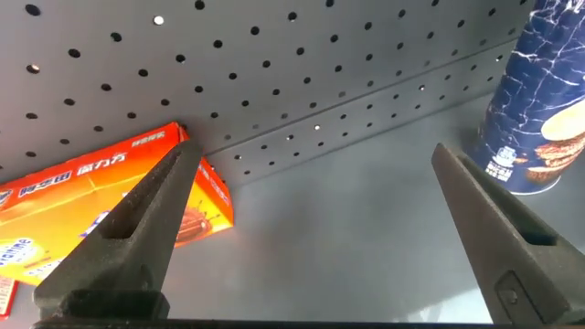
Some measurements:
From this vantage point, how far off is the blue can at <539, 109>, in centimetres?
16.7 cm.
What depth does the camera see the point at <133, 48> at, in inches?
6.7 in.
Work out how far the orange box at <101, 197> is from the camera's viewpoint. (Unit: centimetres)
19.5 cm.
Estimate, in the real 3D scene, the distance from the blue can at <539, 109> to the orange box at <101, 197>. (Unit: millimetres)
270 mm.
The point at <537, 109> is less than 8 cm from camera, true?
No.
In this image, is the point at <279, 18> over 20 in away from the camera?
No.
